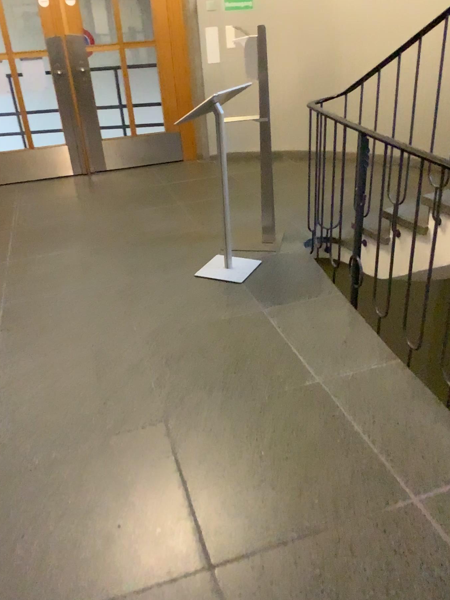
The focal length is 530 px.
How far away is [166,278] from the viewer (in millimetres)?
3265

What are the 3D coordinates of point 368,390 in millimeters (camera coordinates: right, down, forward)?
(601, 379, 2208)

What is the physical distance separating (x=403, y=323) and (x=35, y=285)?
2.20 metres

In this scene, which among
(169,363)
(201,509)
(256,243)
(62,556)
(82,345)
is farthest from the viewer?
(256,243)

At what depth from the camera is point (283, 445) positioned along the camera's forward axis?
1.96 meters

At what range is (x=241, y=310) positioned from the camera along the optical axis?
2.86 metres

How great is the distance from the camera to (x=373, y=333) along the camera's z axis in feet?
8.39

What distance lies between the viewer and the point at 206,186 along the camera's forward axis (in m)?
4.89

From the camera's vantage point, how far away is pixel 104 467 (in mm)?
1912

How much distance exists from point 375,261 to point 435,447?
4.56ft

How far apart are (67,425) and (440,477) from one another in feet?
4.62

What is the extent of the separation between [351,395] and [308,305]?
0.76 m

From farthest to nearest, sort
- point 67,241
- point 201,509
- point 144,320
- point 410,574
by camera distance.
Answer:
point 67,241 > point 144,320 > point 201,509 > point 410,574

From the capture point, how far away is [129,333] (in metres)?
2.73

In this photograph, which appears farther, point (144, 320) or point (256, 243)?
point (256, 243)

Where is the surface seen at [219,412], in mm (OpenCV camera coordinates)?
(-24, 458, 2145)

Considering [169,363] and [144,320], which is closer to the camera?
[169,363]

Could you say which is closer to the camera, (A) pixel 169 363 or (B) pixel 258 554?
(B) pixel 258 554

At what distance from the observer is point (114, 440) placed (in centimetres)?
204

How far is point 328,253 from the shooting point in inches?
136

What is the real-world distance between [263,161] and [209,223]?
804 mm

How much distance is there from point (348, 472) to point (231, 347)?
35.6 inches

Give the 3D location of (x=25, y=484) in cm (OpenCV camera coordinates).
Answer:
(-70, 65, 187)
